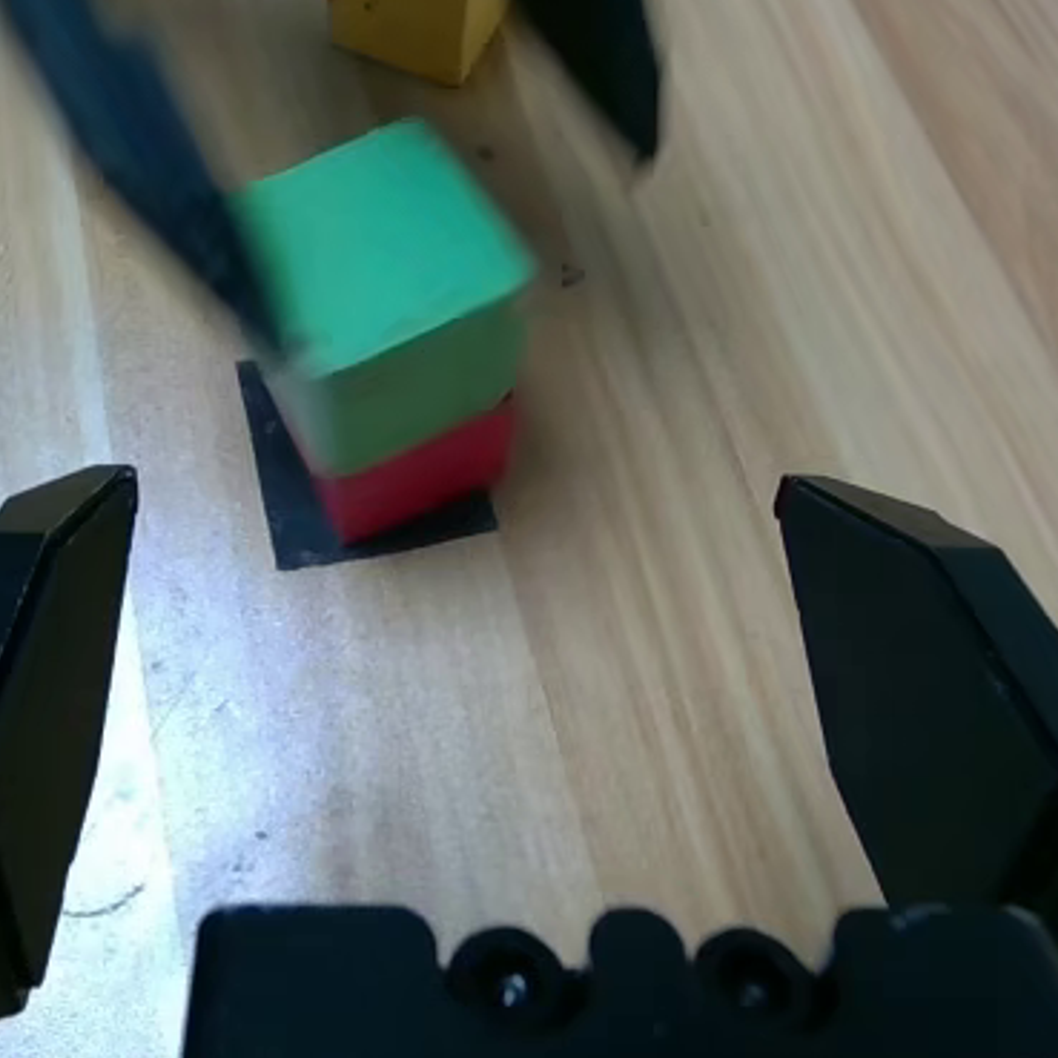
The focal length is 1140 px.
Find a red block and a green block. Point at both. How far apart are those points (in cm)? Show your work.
Red block: pixel (457, 463), depth ≈ 23.2 cm
Green block: pixel (394, 268), depth ≈ 18.3 cm
Offset across the image ≈ 3.5 cm
Depth offset = 23.2 − 18.3 = 4.9 cm
Total distance = √(offset across the image² + depth offset²) = √(3.5² + 4.9²) = 6.0 cm
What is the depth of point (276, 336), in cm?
17.7
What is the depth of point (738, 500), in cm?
24.9
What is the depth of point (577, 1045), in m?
0.056
